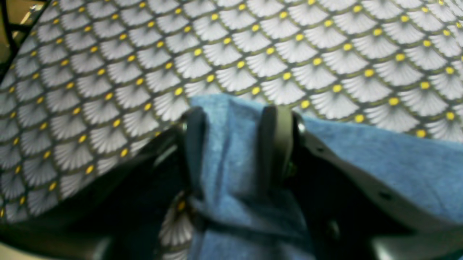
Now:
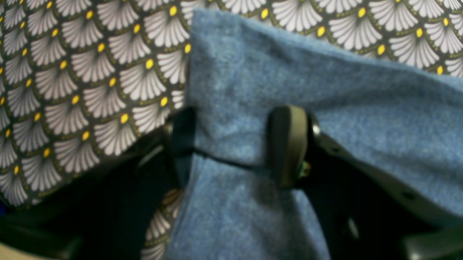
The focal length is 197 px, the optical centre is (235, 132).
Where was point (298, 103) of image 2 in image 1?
hidden
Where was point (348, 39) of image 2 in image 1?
[329, 111]
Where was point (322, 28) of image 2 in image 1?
[306, 101]
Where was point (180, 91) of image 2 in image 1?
hidden
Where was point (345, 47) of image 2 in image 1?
[327, 117]
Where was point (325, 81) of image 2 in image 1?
hidden
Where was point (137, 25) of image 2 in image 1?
[146, 104]
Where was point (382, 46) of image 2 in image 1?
[360, 115]
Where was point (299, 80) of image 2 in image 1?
hidden
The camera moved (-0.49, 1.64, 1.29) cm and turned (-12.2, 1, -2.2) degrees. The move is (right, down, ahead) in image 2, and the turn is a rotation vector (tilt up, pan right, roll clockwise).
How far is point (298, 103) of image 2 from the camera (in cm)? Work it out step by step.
In image 1: hidden, so can't triangulate
Depth ≈ 11.2 cm
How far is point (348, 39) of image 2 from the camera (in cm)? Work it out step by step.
In image 1: (329, 111)
Lens distortion: small
Without the rotation = (329, 111) rotated by (12.2, -1, 2.2) degrees = (330, 71)
Parallax in y = 71 − 39 = 32 px
Pixels from centre = 71 − 132 = -61 px
Depth = (focal length × move down − pixels from centre × move ahead) ÷ parallax = (197 × 1.64 − (-61) × 1.29) ÷ 32 = (323.08 − (-78.69)) ÷ 32 = 401.77 ÷ 32 = 12.6 cm
